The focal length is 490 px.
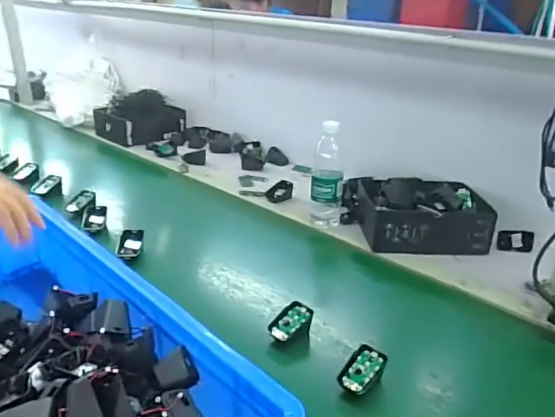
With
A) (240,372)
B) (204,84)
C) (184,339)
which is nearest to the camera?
(240,372)

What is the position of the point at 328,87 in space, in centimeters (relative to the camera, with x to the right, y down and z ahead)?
(15.3, -36.4, 147.7)

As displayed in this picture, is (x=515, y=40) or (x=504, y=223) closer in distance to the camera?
(x=515, y=40)

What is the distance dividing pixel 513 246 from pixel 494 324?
22.2 cm

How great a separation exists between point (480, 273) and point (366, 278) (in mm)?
366

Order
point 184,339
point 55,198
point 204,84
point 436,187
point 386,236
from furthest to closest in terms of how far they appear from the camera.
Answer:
point 204,84, point 55,198, point 436,187, point 386,236, point 184,339

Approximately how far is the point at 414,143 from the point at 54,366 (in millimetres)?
1035

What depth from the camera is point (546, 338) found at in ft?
2.604

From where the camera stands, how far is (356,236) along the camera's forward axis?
1065 millimetres

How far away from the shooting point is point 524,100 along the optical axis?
0.954 meters

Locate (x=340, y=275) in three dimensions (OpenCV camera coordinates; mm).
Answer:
(144, 153, 1119)

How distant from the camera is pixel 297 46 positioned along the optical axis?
4.846 ft

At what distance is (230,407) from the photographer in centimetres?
50.2

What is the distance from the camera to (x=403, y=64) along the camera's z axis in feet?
4.160

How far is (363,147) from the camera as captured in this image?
1.442m

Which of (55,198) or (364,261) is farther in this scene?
(55,198)

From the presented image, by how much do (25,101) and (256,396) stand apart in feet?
6.466

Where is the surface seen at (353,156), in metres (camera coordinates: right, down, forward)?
(0.226, -0.156, 1.472)

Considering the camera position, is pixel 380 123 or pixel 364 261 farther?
pixel 380 123

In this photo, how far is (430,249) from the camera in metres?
0.962

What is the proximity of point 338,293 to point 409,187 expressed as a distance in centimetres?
29.7

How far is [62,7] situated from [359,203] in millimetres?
1658

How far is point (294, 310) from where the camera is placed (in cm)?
75.2
